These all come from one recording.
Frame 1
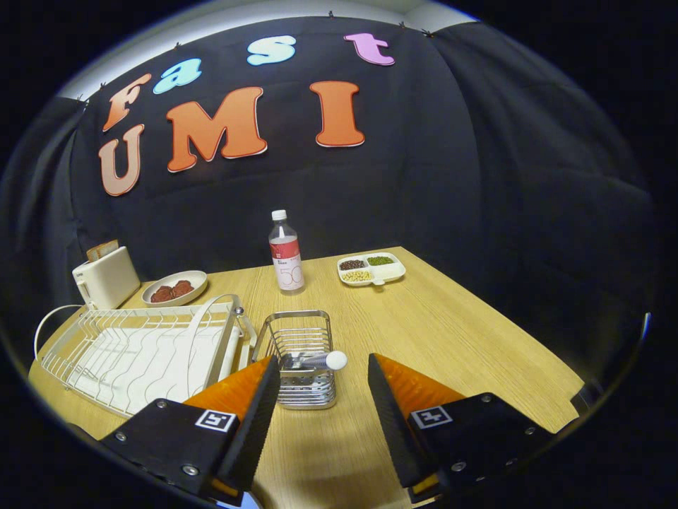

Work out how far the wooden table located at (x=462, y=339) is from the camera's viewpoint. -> Roughly 27.7 cm
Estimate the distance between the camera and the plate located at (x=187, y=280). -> Roughly 53.3 cm
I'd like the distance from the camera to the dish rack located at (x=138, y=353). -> Roughly 24.6 cm
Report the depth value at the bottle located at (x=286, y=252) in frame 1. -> Roughly 42.3 cm
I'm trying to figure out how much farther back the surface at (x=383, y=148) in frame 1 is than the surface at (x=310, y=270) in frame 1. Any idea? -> Roughly 9.2 cm
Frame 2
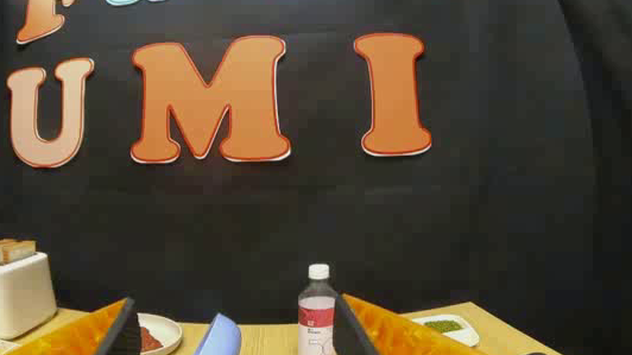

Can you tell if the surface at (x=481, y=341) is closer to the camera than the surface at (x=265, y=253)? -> Yep
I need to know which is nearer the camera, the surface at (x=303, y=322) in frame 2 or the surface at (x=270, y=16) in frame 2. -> The surface at (x=303, y=322) in frame 2
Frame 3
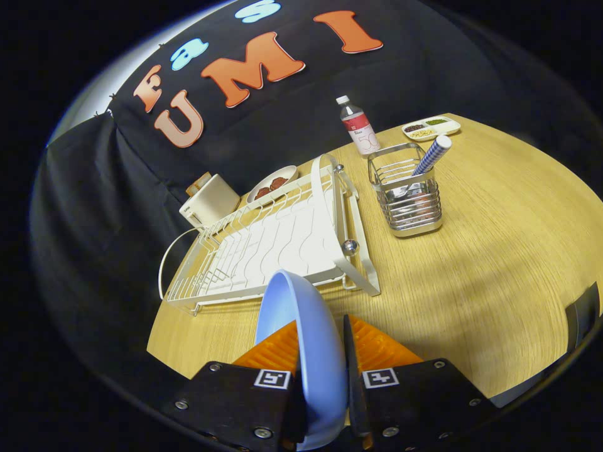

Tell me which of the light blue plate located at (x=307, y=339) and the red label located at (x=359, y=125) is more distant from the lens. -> The red label
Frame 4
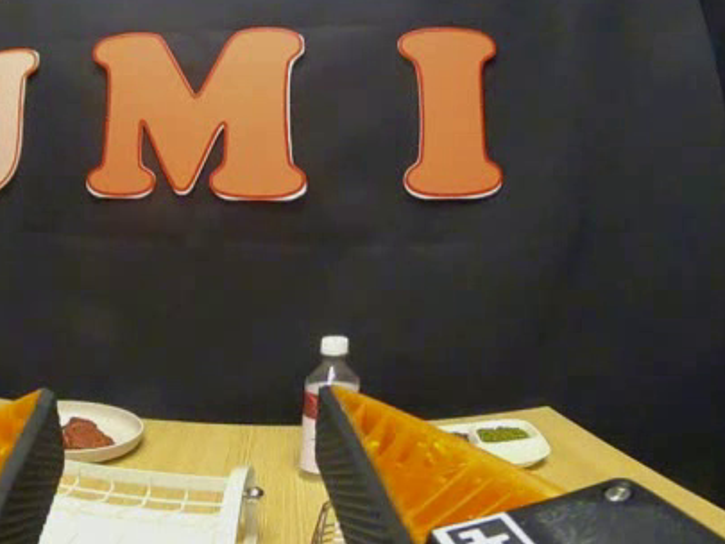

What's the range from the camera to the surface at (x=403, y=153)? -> Roughly 86.6 cm
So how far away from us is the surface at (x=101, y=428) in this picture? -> Roughly 67.2 cm
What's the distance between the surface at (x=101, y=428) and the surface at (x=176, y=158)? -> Roughly 47.0 cm
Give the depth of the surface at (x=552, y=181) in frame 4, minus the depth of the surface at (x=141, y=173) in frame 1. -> 35.7 cm
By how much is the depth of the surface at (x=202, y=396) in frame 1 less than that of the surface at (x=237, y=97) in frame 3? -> 53.1 cm
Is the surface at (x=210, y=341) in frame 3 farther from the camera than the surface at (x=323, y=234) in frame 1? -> Nope
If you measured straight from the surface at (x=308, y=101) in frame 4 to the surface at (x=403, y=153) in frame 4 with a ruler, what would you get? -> Roughly 17.0 cm
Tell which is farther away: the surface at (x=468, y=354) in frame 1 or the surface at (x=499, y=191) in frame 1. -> The surface at (x=499, y=191) in frame 1
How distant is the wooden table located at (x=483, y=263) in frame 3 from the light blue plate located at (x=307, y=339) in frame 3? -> Roughly 19.5 cm
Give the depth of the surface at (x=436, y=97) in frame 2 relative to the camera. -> Roughly 80.1 cm
